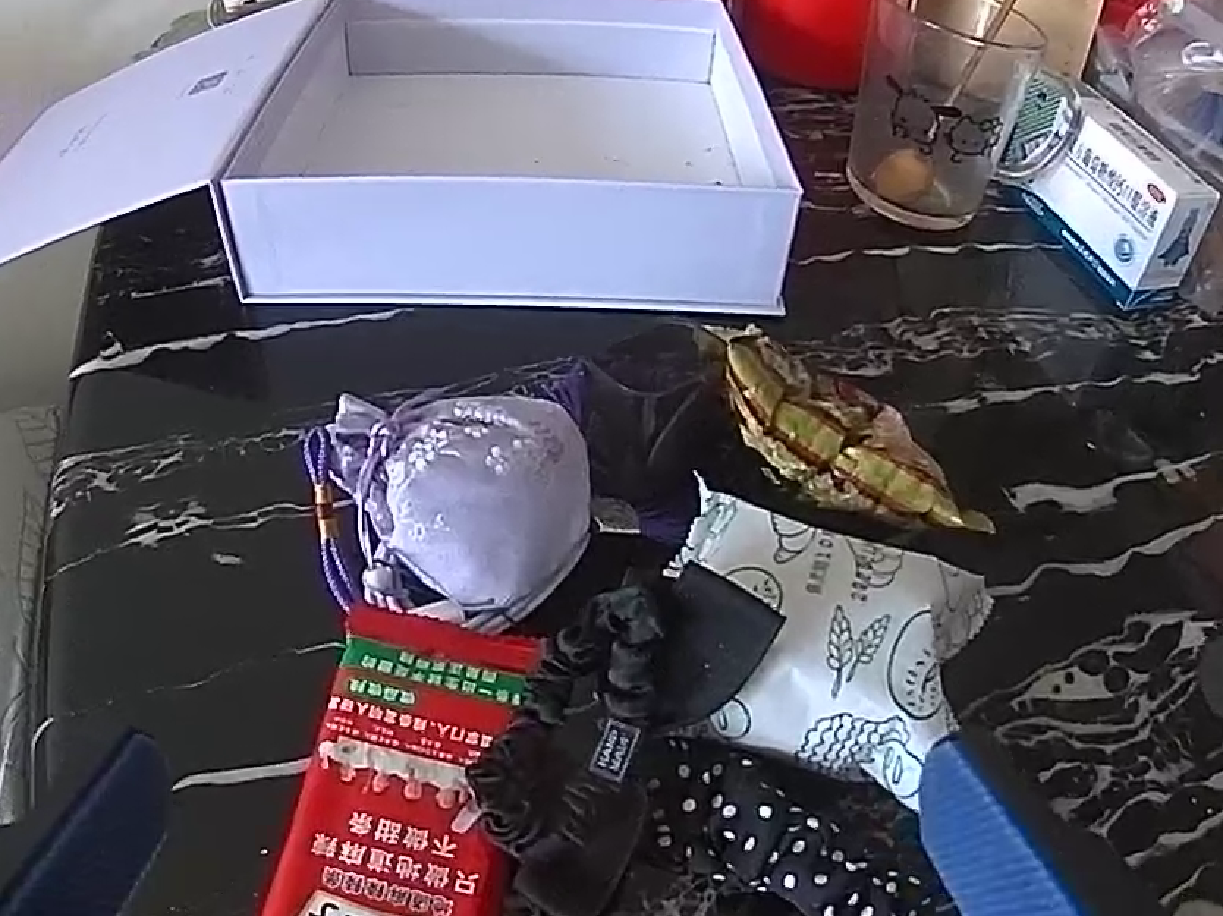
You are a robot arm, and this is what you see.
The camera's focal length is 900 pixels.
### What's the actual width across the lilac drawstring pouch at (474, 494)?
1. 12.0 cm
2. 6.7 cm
2

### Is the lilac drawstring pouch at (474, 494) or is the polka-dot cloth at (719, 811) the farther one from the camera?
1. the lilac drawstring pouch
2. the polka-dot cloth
1

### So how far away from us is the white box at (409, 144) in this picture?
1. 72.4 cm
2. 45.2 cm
2

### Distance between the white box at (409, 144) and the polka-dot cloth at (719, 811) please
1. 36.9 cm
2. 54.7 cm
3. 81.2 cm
1

